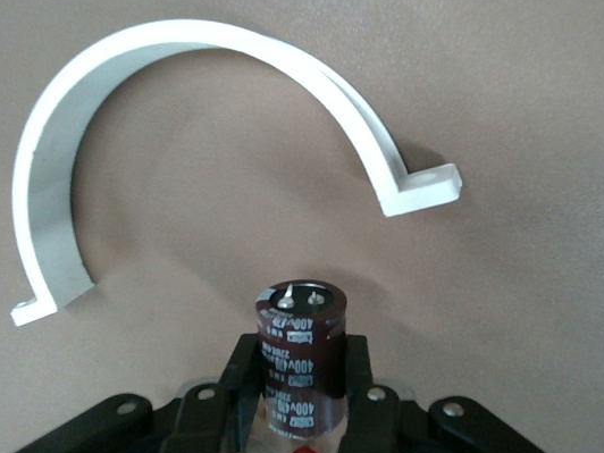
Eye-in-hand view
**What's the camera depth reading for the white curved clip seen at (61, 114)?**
The camera is 6.7 inches from the white curved clip seen at (61, 114).

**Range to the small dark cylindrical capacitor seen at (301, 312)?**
5.8 inches or so.

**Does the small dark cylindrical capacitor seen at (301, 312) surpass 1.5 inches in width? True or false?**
False

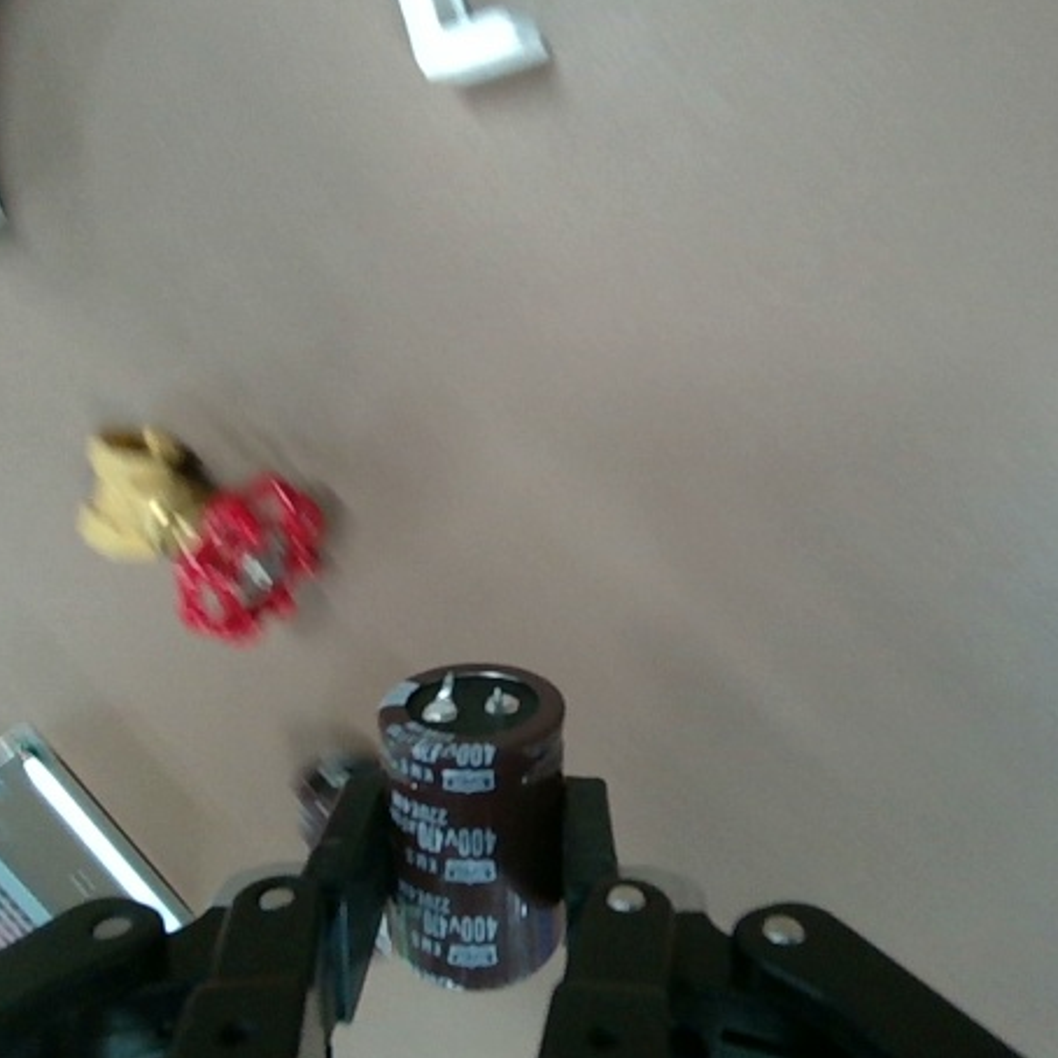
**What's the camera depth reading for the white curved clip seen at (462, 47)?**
The camera is 8.4 inches from the white curved clip seen at (462, 47).

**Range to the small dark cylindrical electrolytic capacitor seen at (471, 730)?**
5.7 inches or so.

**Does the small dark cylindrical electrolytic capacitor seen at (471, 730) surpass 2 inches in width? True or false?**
False

